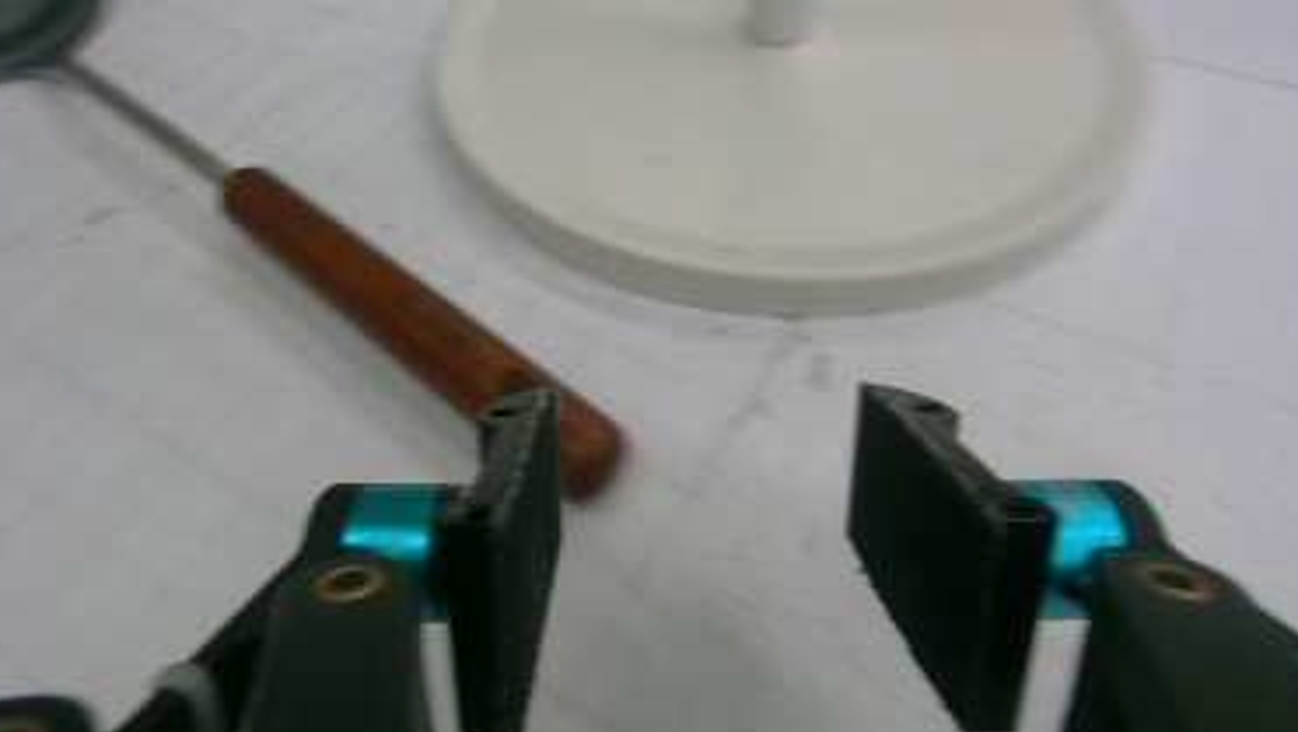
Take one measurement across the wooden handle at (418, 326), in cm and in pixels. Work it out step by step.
Real size ≈ 1.6 cm
Edges: (396, 356), (441, 298)
Apparent size = √((441 − 396)² + (356 − 298)²) = 73 px
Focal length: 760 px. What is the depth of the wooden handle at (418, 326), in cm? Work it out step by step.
Depth = focal length × real size / apparent size = 760 × 1.6 / 73 = 16.7 cm
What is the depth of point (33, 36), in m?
0.25
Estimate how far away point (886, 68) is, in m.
0.21
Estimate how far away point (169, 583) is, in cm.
14.7
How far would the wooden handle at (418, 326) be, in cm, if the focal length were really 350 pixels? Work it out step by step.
Depth = focal length × real size / apparent size = 350 × 1.6 / 73 = 7.7 cm
